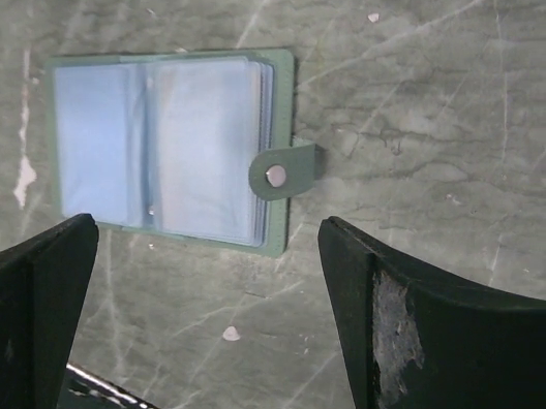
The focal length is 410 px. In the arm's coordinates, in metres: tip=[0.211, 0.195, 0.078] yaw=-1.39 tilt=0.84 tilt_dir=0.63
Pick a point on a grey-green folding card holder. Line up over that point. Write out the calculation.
Grey-green folding card holder: pixel (122, 163)
Where the gripper would land: (274, 189)
Error right in the image: about -0.090 m
Error up in the image: about 0.009 m
Image right, in the arm's axes = (cos(yaw), sin(yaw)) = (cos(-1.39), sin(-1.39)) = (0.180, -0.984)
Image up, in the arm's axes = (-sin(yaw), cos(yaw)) = (0.984, 0.180)
Move = error right * image right + error up * image up = -0.090 * (0.180, -0.984) + 0.009 * (0.984, 0.180) = (-0.007, 0.090) m
Goal = tip + move = (0.211, 0.195) + (-0.007, 0.090) = (0.204, 0.285) m
Length of the move = sqrt((-0.007)^2 + 0.090^2) = 0.090 m
Lined up before moving (within 0.02 m)? 0.090 >= 0.02, so no
